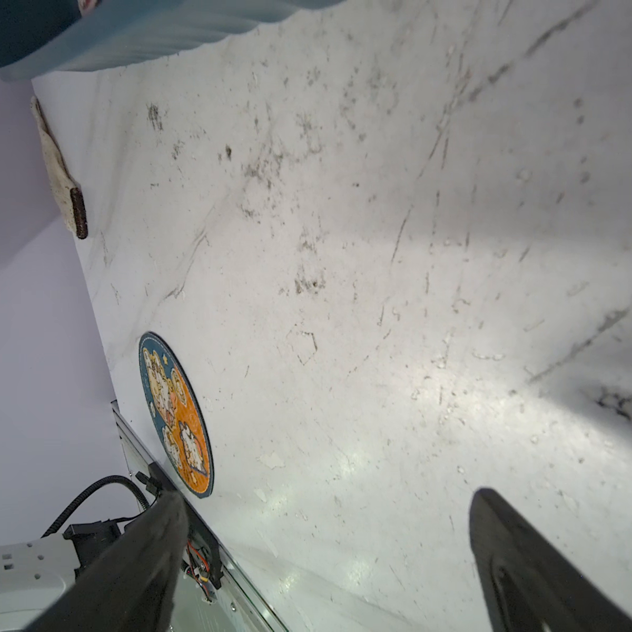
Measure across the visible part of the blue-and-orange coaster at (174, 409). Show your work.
True size ≈ 17.8 cm
Edge pixels: (144, 334), (207, 495)
Size in pixels = sqrt((207 - 144)^2 + (495 - 334)^2) = 173 px
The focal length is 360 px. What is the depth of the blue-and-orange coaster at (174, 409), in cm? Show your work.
Distance from the camera = focal length * true size / size in pixels = 360 * 17.8 / 173 = 37.0 cm
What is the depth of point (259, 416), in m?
0.25
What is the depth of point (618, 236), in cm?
9.0
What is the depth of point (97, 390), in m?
0.67
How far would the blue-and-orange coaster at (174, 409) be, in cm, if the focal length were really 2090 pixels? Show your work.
Distance from the camera = focal length * true size / size in pixels = 2090 * 17.8 / 173 = 215.0 cm
